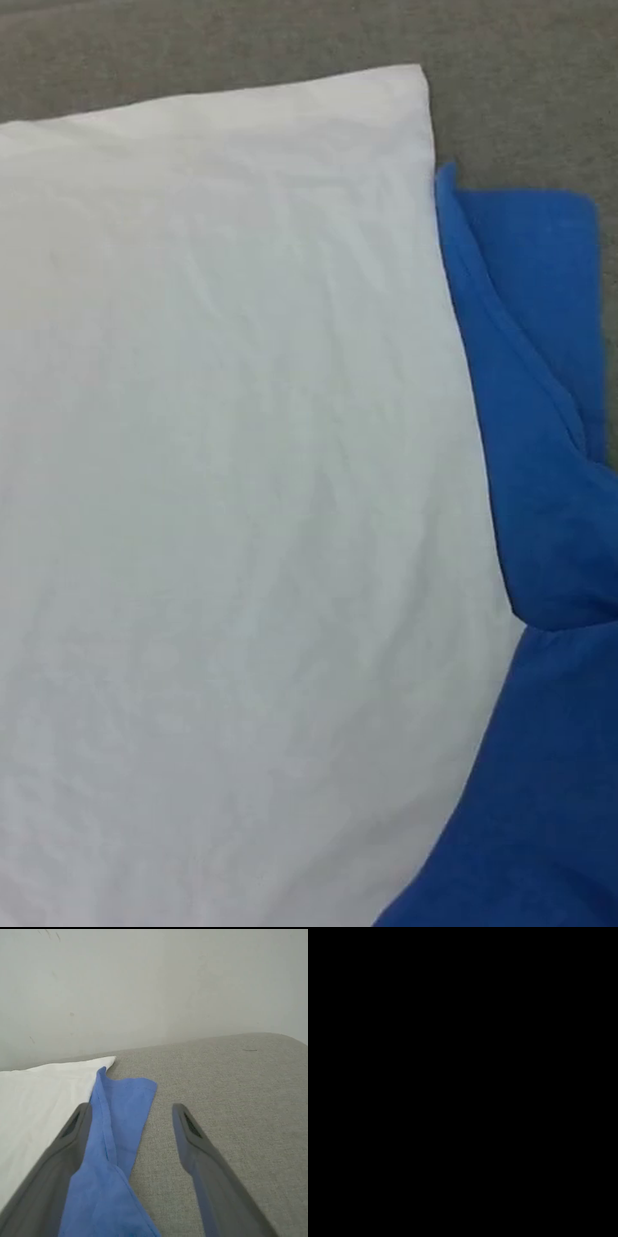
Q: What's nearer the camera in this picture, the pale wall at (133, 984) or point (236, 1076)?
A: point (236, 1076)
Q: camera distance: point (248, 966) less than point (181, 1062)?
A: no
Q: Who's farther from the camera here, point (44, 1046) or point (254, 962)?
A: point (44, 1046)
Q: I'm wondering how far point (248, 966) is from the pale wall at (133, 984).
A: about 0.233m
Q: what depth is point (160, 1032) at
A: about 0.521m
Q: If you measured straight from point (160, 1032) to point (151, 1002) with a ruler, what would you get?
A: about 0.077m
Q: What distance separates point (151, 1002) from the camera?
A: about 0.472m
